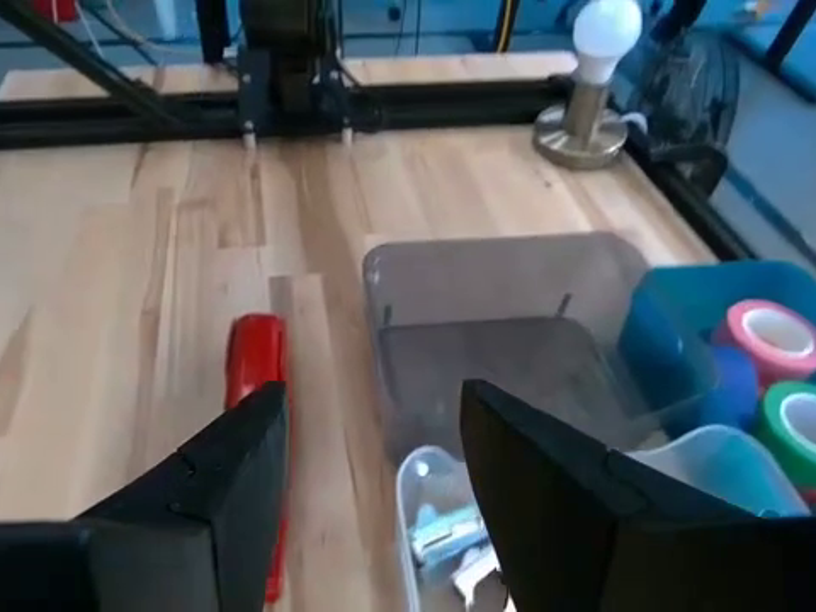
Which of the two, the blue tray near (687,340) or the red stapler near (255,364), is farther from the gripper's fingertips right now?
the blue tray
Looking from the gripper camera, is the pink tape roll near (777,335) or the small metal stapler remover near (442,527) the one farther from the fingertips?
the pink tape roll
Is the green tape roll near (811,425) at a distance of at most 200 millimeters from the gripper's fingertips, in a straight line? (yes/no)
no
